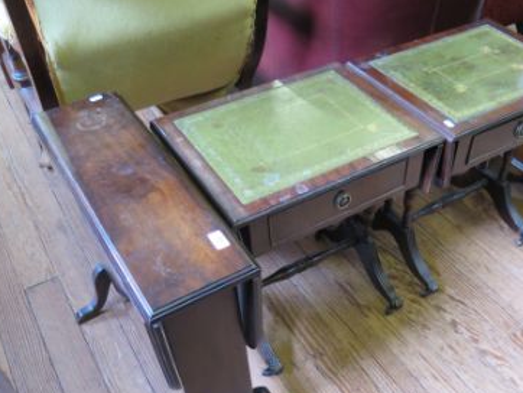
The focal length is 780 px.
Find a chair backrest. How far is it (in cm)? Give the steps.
Location: (139, 45)
Endpoints: (20, 45), (263, 42)
Apparent size = √((263 - 20)² + (45 - 42)²) = 243 px
Actual size ≈ 58.2 cm
Depth = focal length × actual size / apparent size = 780 × 58.2 / 243 = 186.8 cm
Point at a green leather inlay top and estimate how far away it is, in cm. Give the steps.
Location: (291, 135)
Endpoints: (195, 146), (415, 132)
Apparent size = √((415 - 195)² + (146 - 132)²) = 220 px
Actual size ≈ 45.8 cm
Depth = focal length × actual size / apparent size = 780 × 45.8 / 220 = 162.4 cm
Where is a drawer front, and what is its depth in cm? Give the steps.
Location: (335, 204)
Endpoints: (270, 234), (419, 156)
Apparent size = √((419 - 270)² + (234 - 156)²) = 168 px
Actual size ≈ 33.7 cm
Depth = focal length × actual size / apparent size = 780 × 33.7 / 168 = 156.5 cm
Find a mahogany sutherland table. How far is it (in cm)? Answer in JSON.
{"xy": [165, 265], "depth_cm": 133.0}
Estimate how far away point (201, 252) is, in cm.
135.1
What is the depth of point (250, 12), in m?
2.005
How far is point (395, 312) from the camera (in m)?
1.957
